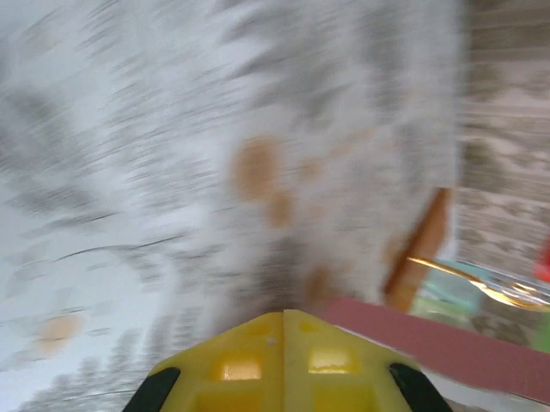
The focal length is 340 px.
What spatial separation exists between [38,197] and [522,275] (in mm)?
971

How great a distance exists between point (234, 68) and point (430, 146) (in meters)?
0.367

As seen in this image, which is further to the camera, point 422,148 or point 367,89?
point 422,148

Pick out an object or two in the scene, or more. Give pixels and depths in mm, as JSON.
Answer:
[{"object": "box", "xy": [455, 341], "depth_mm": 174}]

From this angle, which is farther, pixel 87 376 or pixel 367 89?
pixel 367 89

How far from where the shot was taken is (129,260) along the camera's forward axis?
160mm

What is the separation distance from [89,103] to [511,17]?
50.1 cm

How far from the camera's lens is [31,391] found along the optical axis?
14.1 cm

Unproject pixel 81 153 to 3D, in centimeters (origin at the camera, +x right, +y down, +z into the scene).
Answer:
(-7.8, -2.1, 13.2)

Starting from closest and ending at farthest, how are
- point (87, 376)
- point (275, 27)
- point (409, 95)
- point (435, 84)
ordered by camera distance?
point (87, 376), point (275, 27), point (409, 95), point (435, 84)

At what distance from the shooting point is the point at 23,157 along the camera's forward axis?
11.8 centimetres

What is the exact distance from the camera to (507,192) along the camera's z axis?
0.631 meters

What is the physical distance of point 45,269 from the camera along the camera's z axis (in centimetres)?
13.3

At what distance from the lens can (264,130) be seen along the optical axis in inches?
8.14

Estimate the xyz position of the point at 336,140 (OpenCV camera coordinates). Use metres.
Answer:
(0.048, -0.054, 0.273)

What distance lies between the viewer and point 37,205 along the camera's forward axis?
0.410 feet

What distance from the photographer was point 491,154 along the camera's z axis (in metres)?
0.583

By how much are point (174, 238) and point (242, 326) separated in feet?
0.347
